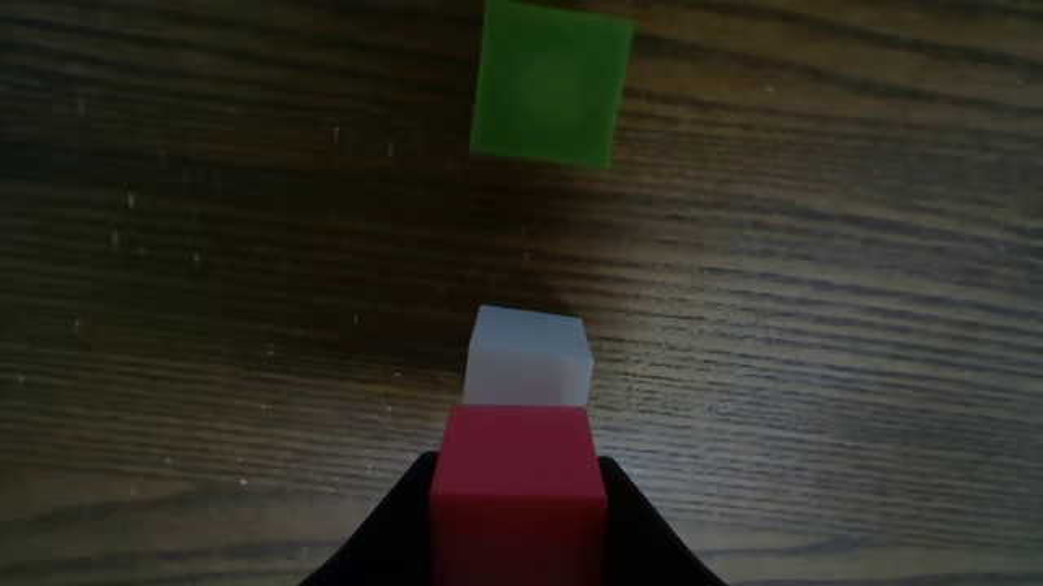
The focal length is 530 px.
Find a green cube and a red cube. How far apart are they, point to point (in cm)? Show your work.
Green cube: pixel (551, 82), depth: about 9.3 cm
Red cube: pixel (520, 505), depth: about 7.7 cm
Difference in the image plane: about 6.9 cm
Depth difference = 9.3 - 7.7 = 1.6 cm
Distance = sqrt(difference in the image plane^2 + depth difference^2) = sqrt(6.9^2 + 1.6^2) = 7.1 cm
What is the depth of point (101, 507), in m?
0.150
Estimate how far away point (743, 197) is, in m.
0.123
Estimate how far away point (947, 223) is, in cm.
12.4
